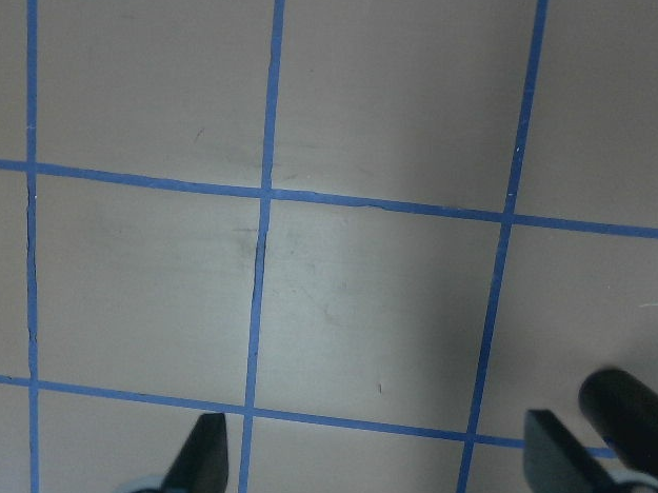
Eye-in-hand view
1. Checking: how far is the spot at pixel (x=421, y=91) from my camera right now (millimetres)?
around 460 millimetres
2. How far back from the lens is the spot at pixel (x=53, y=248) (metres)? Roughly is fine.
around 0.51 metres
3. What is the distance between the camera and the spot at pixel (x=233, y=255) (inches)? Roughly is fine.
around 20 inches
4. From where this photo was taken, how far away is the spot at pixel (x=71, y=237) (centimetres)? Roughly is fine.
around 51 centimetres
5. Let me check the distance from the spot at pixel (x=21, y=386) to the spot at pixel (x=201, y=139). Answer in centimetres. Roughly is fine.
around 34 centimetres
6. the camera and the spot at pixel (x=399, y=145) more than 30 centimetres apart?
yes
